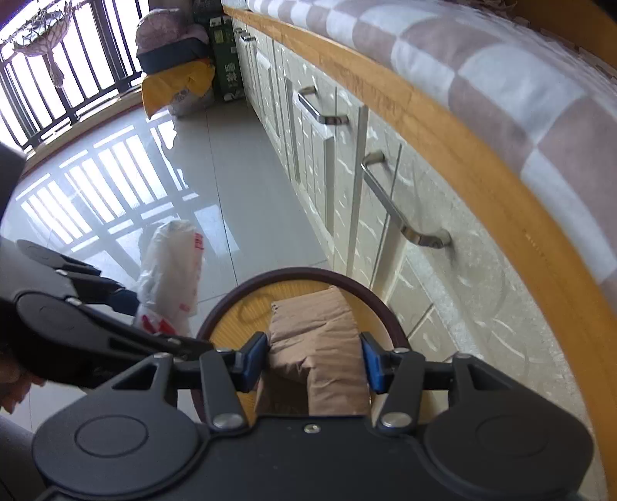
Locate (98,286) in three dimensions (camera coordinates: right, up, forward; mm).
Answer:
(-154, -14, 161)

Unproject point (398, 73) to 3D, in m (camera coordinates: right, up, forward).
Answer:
(0.039, 0.090, 0.107)

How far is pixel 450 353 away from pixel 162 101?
4.489ft

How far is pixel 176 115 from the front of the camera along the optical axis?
1.112 meters

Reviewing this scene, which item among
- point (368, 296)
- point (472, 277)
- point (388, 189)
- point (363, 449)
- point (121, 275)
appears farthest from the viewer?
point (121, 275)

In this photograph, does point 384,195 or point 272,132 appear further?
point 272,132

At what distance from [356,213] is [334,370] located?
0.846 feet

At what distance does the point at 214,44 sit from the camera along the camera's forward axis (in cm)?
91.0

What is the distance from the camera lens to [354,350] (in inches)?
4.62

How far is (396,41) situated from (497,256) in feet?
0.403

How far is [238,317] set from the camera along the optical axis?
36.5 centimetres

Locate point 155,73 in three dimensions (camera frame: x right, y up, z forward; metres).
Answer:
(-0.705, 0.858, 0.901)

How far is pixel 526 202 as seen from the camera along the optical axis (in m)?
0.079

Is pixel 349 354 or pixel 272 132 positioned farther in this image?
pixel 272 132

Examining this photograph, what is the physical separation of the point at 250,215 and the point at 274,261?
171 mm

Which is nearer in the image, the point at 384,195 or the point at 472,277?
the point at 472,277

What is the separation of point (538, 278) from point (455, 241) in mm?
92

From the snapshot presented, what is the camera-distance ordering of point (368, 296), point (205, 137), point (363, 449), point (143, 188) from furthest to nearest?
point (205, 137) > point (143, 188) > point (368, 296) > point (363, 449)

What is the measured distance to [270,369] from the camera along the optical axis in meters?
0.116

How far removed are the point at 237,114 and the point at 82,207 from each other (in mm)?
782

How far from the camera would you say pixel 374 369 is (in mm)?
100

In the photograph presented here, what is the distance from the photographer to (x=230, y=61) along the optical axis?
1001 millimetres

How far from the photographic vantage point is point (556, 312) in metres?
0.075
